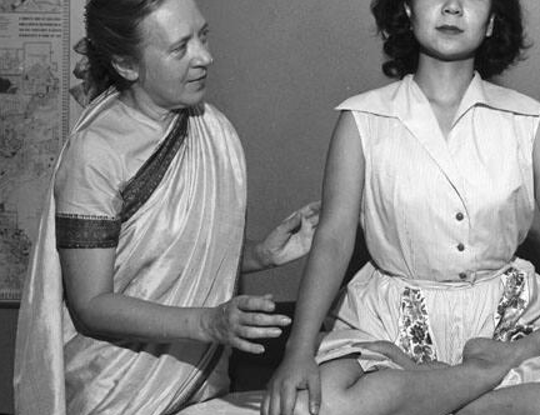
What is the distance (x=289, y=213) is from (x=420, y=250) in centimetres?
120

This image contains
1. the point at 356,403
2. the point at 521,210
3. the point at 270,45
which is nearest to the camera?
the point at 356,403

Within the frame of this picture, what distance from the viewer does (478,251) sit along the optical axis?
234cm

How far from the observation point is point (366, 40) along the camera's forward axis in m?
3.45

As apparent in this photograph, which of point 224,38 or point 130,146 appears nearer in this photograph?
point 130,146

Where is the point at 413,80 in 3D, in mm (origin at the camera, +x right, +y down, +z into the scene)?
(334, -296, 2507)

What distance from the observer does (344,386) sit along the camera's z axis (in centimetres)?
194

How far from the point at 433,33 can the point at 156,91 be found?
653 millimetres

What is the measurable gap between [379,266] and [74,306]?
0.68 m

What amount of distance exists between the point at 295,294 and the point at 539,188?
1.34 meters

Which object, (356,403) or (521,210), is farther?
(521,210)

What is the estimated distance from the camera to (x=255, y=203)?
3.55 metres

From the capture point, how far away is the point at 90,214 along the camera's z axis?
2.39 metres

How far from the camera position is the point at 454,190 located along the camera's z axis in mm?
2344

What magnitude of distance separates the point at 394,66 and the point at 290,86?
33.8 inches

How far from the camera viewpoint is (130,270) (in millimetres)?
2484

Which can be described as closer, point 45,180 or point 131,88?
point 131,88

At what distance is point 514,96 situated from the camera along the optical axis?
245cm

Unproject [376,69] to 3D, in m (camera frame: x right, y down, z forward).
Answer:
(0.34, -0.44, 3.46)

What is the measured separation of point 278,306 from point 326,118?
63 cm

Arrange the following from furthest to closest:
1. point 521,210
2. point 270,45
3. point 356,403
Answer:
1. point 270,45
2. point 521,210
3. point 356,403

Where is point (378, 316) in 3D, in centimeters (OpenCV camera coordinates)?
(24, 24, 235)

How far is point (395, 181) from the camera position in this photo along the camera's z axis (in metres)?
2.36
